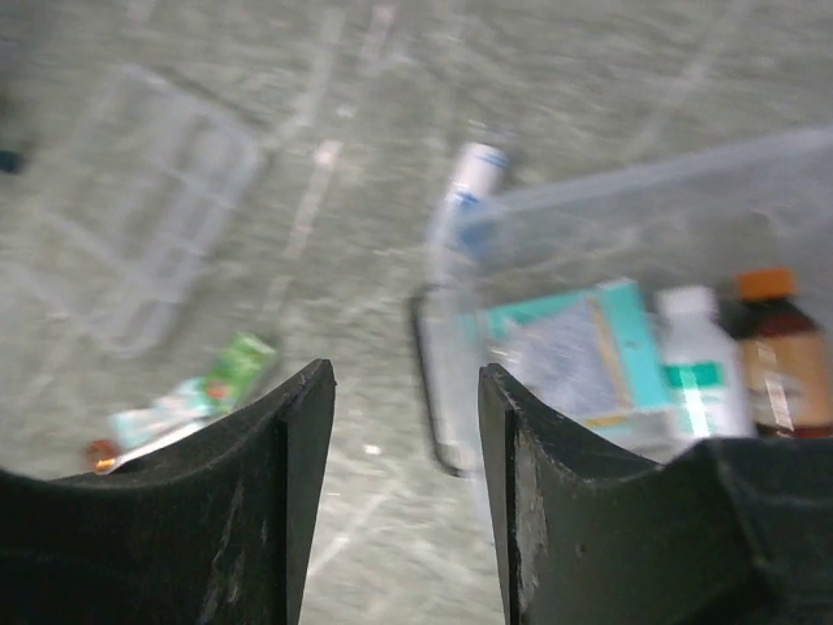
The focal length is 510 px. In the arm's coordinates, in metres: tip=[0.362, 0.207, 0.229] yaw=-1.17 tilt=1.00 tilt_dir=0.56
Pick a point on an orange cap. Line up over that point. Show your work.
Orange cap: pixel (773, 283)
Where the gripper would land: (493, 363)
Error right in the picture ≈ 0.167 m
Error up in the picture ≈ 0.048 m
Picture right, in the arm's axes = (cos(yaw), sin(yaw)) = (cos(-1.17), sin(-1.17)) = (0.390, -0.921)
Picture up, in the arm's axes = (-sin(yaw), cos(yaw)) = (0.921, 0.390)
Move = error right × picture right + error up × picture up = 0.167 × (0.390, -0.921) + 0.048 × (0.921, 0.390) = (0.109, -0.135) m
New position = tip + move = (0.362, 0.207) + (0.109, -0.135) = (0.471, 0.072) m
Distance to move = √(0.109² + (-0.135)²) = 0.174 m
Lined up before the move (within 0.02 m)? 0.174 ≥ 0.02, so no
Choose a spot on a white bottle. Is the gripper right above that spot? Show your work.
White bottle: pixel (700, 358)
Where the gripper would land: (493, 363)
Error right in the picture ≈ 0.123 m
Error up in the picture ≈ 0.003 m
Picture right, in the arm's axes = (cos(yaw), sin(yaw)) = (cos(-1.17), sin(-1.17)) = (0.390, -0.921)
Picture up, in the arm's axes = (-sin(yaw), cos(yaw)) = (0.921, 0.390)
Move = error right × picture right + error up × picture up = 0.123 × (0.390, -0.921) + 0.003 × (0.921, 0.390) = (0.051, -0.112) m
New position = tip + move = (0.362, 0.207) + (0.051, -0.112) = (0.413, 0.095) m
Distance to move = √(0.051² + (-0.112)²) = 0.123 m
Lined up (within 0.02 m)? 0.123 ≥ 0.02, so no
